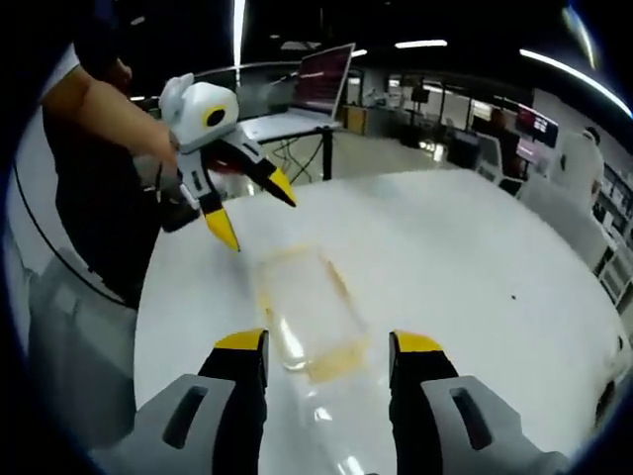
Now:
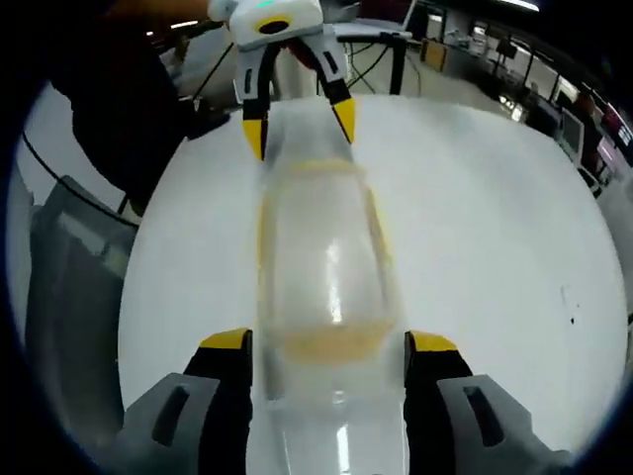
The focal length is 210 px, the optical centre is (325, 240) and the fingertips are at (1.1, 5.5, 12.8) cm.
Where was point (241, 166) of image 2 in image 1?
[218, 256]
